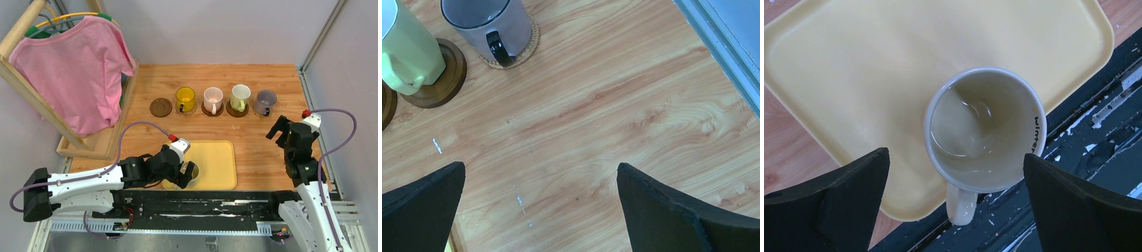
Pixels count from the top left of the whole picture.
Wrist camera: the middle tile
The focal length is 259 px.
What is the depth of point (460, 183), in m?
0.147
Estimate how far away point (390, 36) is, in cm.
27.2
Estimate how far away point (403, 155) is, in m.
0.367
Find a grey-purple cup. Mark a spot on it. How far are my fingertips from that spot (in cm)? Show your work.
Where the fingertips would meet: pixel (539, 169), depth ≈ 14.9 cm
Grey-purple cup: pixel (482, 10), depth ≈ 33.4 cm
Ahead = object depth - fingertip depth = 33.4 - 14.9 = 18.5 cm
Right of the fingertips ≈ -8.2 cm
Down from the fingertips ≈ -18.2 cm
Total distance = sqrt(ahead^2 + right^2 + down^2) = sqrt(18.5^2 + (-8.2)^2 + (-18.2)^2) = 27.2 cm
